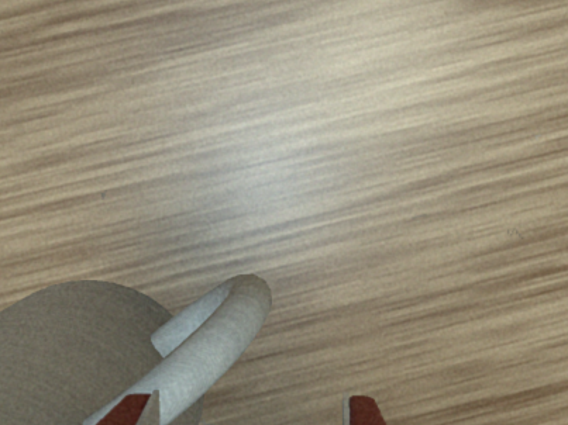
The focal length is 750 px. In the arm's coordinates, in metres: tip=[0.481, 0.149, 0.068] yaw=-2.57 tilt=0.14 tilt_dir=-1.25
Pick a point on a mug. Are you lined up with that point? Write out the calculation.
Mug: at (58, 386)
Where the gripper would land: (282, 256)
Gap right in the picture ~ -0.040 m
Gap up in the picture ~ -0.014 m
Picture right, in the arm's axes = (cos(yaw), sin(yaw)) = (cos(-2.57), sin(-2.57)) = (-0.841, -0.541)
Picture up, in the arm's axes = (-sin(yaw), cos(yaw)) = (0.541, -0.841)
Move = gap right * picture right + gap up * picture up = -0.040 * (-0.841, -0.541) + (-0.014) * (0.541, -0.841) = (0.026, 0.033) m
Target = tip + move = (0.481, 0.149) + (0.026, 0.033) = (0.507, 0.182) m
Distance to move = sqrt(0.026**2 + 0.033**2) = 0.042 m
Lined up (within 0.02 m)? 0.042 >= 0.02, so no
